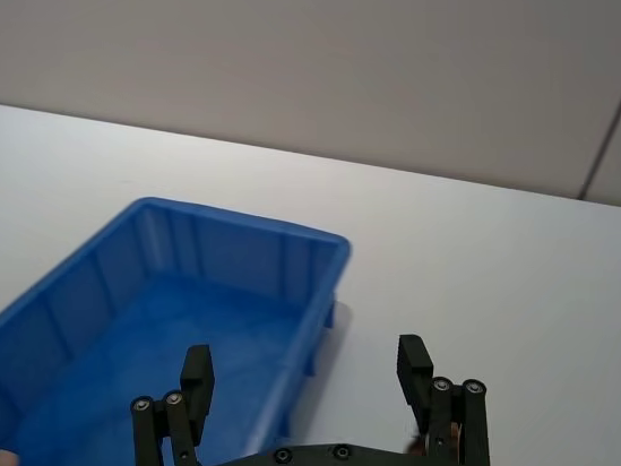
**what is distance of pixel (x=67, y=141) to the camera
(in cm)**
Approx. 57.9 centimeters

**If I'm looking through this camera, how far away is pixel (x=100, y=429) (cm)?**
Approx. 26.6 centimeters

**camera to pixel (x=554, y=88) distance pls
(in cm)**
Approx. 44.4 centimeters

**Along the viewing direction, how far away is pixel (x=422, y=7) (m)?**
Approx. 0.438 meters

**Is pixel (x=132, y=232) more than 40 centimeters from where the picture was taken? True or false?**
False

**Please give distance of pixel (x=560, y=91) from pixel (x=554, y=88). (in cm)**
Approx. 0.6 centimeters

